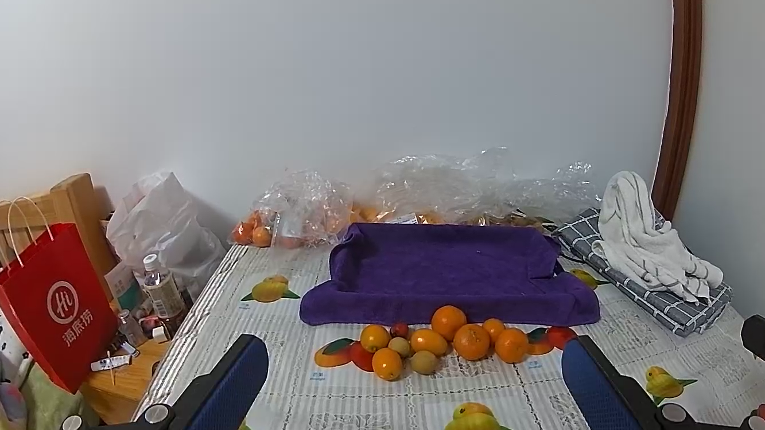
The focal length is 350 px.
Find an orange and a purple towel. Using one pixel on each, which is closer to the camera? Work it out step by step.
Orange: pixel (471, 339), depth ≈ 37.6 cm
Purple towel: pixel (391, 274), depth ≈ 52.8 cm
Comparison: 37.6 < 52.8
Answer: orange
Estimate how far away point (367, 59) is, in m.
0.590
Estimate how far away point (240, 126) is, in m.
0.625
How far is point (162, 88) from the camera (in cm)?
55.9
